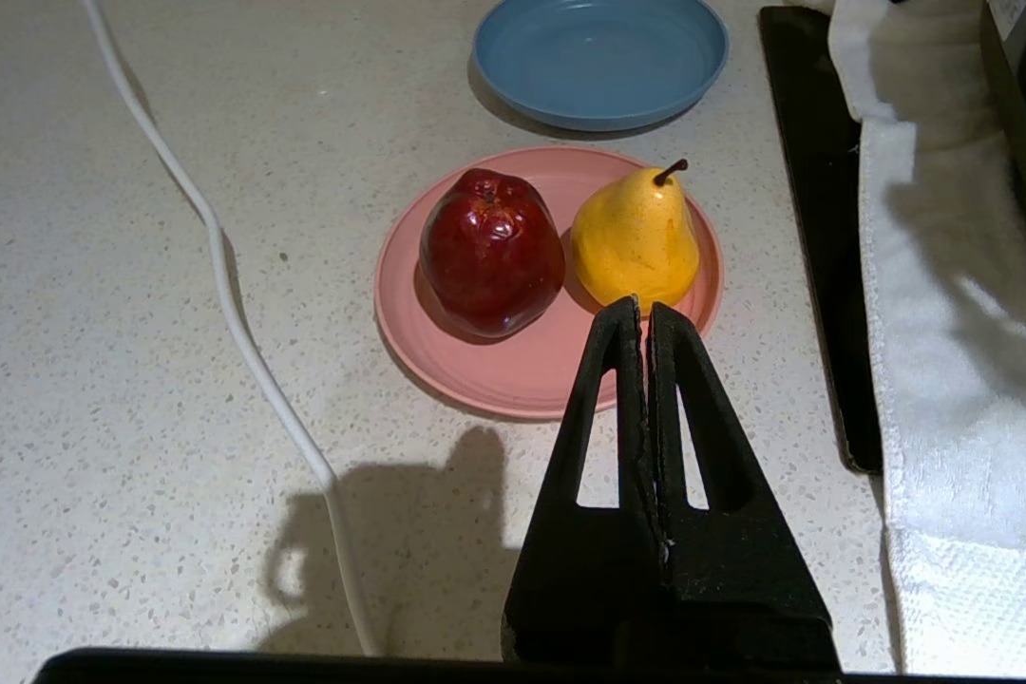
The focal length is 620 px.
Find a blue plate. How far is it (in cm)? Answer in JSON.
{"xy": [601, 58], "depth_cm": 45.8}
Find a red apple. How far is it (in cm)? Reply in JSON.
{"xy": [492, 248], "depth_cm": 26.3}
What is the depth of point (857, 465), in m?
0.289
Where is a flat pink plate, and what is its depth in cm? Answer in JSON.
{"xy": [498, 371], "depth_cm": 30.4}
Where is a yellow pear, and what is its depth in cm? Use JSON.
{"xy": [636, 237], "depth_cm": 27.9}
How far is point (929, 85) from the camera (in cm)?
43.0
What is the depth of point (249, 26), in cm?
47.5
